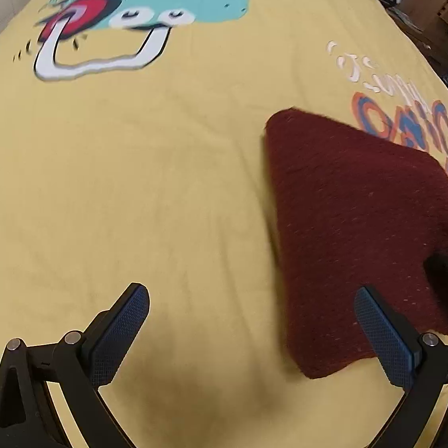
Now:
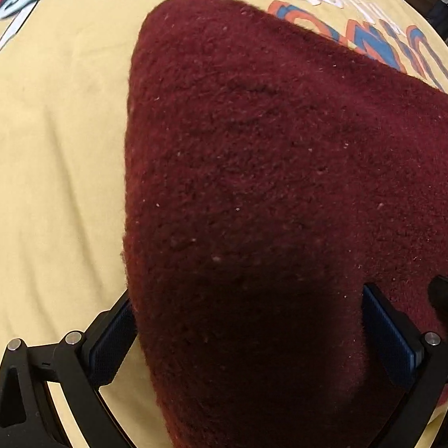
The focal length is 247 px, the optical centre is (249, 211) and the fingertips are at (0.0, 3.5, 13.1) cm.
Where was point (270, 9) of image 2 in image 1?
[353, 103]
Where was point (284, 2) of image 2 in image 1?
[361, 94]
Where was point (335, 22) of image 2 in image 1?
[389, 110]
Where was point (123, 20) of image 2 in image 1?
[268, 88]
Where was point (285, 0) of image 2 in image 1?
[361, 91]
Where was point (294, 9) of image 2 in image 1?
[366, 100]
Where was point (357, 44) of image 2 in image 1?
[401, 129]
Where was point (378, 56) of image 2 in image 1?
[413, 137]
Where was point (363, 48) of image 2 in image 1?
[404, 132]
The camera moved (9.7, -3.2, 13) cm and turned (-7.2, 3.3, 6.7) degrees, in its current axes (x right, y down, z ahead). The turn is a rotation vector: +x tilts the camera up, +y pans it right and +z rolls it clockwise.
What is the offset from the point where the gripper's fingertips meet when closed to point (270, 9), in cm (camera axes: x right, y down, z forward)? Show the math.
Match in image 1: (353, 103)
Lens distortion: too large to triangulate
Depth ~ 17.7 cm
Right of the camera ~ 2.0 cm
Down from the camera ~ -19.4 cm
Offset = (right, down, depth) - fingertips = (2.0, -19.4, 17.7) - (0.0, 3.5, 13.1) = (2.0, -22.9, 4.6) cm
Between the fingers? no
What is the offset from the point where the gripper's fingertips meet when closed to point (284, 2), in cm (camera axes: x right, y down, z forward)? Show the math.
Match in image 1: (361, 94)
Lens distortion: too large to triangulate
Depth ~ 18.6 cm
Right of the camera ~ 3.6 cm
Down from the camera ~ -21.7 cm
Offset = (right, down, depth) - fingertips = (3.6, -21.7, 18.6) - (0.0, 3.5, 13.1) = (3.6, -25.2, 5.5) cm
Between the fingers? no
